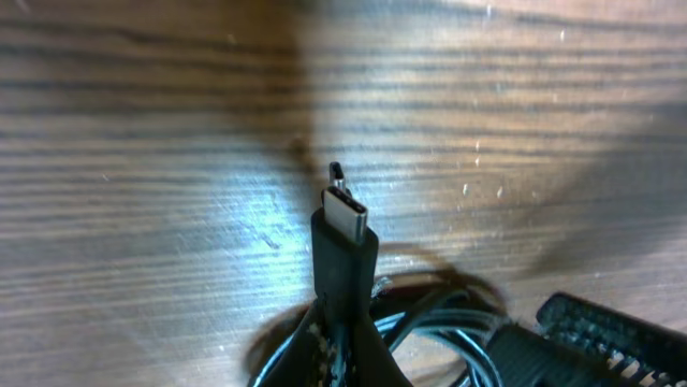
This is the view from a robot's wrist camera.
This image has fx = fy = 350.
### Say how much deeper the point at [259, 338] sits than the point at [259, 157]. Reply in plain English.
Along the depth axis, the point at [259, 338] lies beyond the point at [259, 157] by 1.9 in.

### Work out how far the point at [24, 357] is from the camera's viewpoint. Reply in plain English.
Relative to the camera, the point at [24, 357] sits at a depth of 4.8 in.

### depth from camera for the point at [259, 79]
Reply in plain English.
The distance from the camera to the point at [259, 79] is 3.1 in.

### Which of the point at [210, 329] and the point at [148, 57] is at the front, depth-wise? Reply in plain English.
Measured from the camera, the closer of the point at [210, 329] and the point at [148, 57] is the point at [148, 57].

### Please report the distance between the lens and the point at [214, 330]. Reply in plain English.
The camera sees the point at [214, 330] at a depth of 5.2 in.

